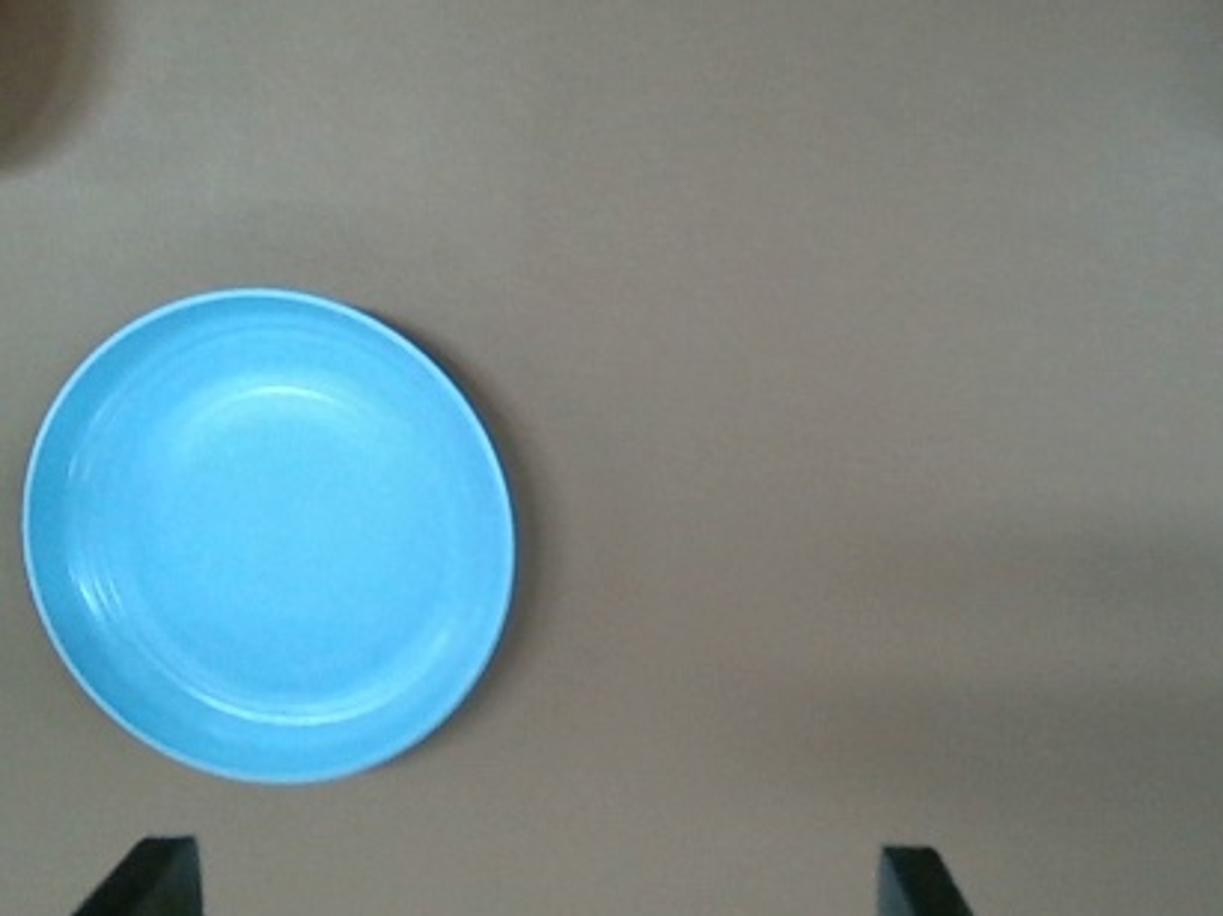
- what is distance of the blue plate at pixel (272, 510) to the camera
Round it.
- ~47 centimeters
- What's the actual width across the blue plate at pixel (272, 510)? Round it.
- ~20 centimeters
